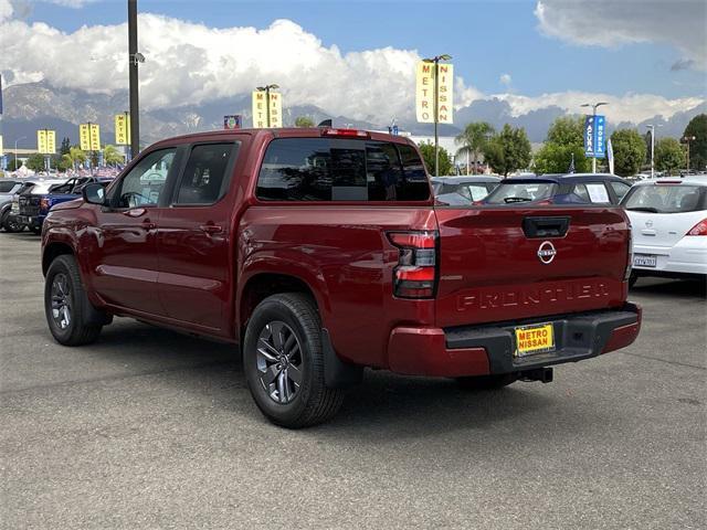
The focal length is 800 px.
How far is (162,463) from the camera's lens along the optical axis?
431cm

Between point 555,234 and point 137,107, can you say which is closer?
point 555,234

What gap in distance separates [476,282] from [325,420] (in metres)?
1.33

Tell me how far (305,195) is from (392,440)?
5.93 ft

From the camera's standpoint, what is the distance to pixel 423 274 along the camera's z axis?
4.15 m

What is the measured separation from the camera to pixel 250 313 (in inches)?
209

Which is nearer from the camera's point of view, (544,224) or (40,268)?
(544,224)

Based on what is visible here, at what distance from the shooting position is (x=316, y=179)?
5668mm

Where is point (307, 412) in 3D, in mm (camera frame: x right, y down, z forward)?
(-272, 876, 4754)

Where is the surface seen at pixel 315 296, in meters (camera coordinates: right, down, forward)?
(-0.22, 0.18, 4.66)

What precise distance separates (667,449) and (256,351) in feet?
8.27

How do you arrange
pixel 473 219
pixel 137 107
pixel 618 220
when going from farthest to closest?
pixel 137 107
pixel 618 220
pixel 473 219

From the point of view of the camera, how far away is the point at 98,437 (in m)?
4.73

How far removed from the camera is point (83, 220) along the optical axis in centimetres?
704

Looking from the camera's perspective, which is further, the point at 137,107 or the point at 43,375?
the point at 137,107

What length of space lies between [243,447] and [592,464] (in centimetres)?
194

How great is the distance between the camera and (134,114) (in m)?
18.9

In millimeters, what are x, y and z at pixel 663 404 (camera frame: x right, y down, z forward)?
(2156, 972, 5566)

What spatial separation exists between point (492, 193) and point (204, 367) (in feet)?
23.2

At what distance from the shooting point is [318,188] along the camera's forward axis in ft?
18.6

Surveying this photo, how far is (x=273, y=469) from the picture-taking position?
4.23 m

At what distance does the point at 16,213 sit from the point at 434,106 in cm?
2431

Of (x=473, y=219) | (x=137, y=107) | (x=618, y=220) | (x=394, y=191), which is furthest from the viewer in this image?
(x=137, y=107)
